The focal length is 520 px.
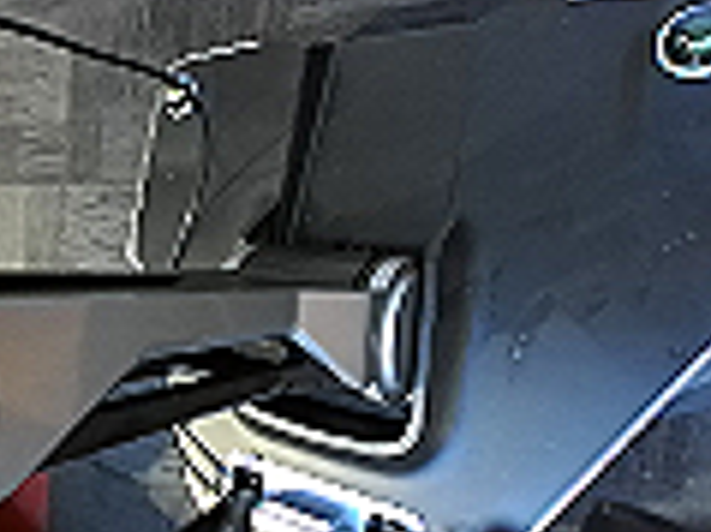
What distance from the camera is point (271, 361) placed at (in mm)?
365

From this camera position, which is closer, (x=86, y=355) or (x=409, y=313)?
(x=86, y=355)

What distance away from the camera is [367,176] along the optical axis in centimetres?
56.4

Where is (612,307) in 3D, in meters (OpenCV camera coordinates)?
(0.197, 0.032, 0.409)

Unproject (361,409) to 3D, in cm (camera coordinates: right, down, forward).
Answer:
(0.6, 14.5, 52.5)

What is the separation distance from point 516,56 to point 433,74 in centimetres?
10.5

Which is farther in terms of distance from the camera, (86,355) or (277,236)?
(277,236)

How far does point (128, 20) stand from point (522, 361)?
3.592 feet

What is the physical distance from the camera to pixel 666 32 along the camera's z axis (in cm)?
41.7

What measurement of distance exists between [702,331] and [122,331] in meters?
0.384

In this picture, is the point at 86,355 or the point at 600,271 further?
the point at 600,271

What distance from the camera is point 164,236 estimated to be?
2.135ft

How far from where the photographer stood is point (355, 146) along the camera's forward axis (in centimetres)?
58.1

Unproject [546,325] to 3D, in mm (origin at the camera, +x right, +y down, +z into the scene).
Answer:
(154, 49, 428)

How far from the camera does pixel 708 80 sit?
406mm

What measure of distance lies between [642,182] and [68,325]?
1.340ft

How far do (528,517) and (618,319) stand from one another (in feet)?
0.553

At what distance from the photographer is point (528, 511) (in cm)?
41.1

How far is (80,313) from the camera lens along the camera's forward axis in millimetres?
207

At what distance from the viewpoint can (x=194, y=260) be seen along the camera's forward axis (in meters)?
0.619

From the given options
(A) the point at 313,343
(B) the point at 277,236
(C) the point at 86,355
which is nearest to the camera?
(C) the point at 86,355

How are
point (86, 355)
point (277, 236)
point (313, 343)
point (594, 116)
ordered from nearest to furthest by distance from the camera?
point (86, 355) → point (313, 343) → point (594, 116) → point (277, 236)

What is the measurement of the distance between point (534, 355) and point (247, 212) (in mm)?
342
